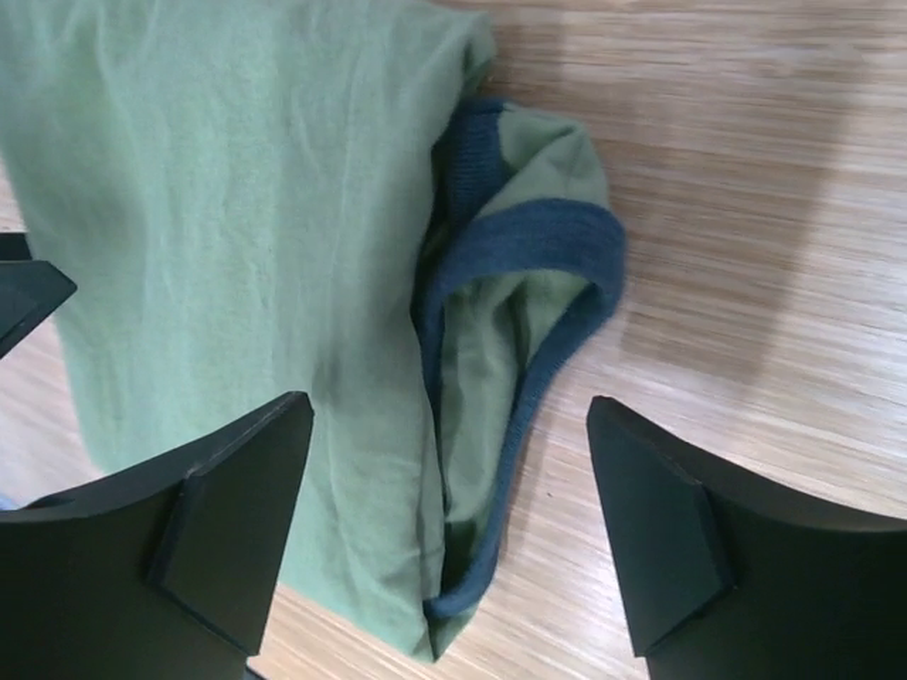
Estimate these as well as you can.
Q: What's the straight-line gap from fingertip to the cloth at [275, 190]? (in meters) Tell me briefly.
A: Approximately 0.077 metres.
